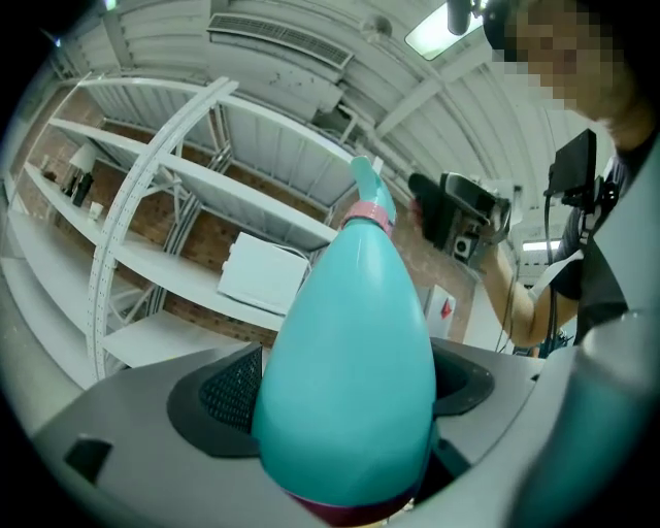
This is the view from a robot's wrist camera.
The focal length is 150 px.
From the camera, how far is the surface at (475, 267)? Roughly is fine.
0.19 metres
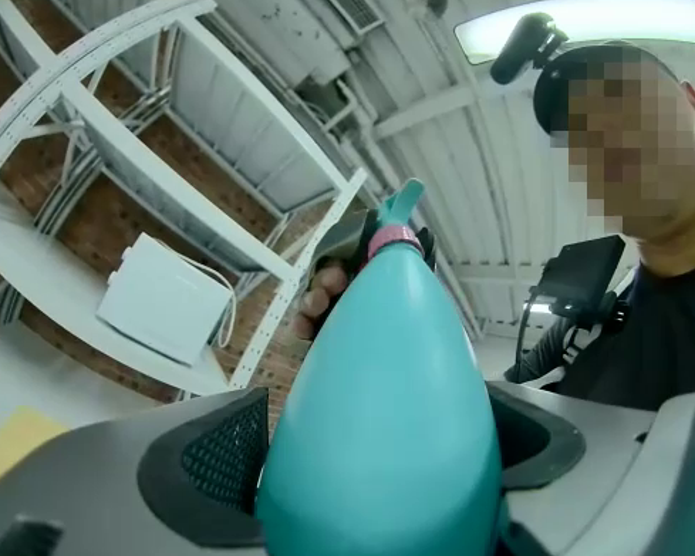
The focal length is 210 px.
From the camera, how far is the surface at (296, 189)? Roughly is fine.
1.04 metres
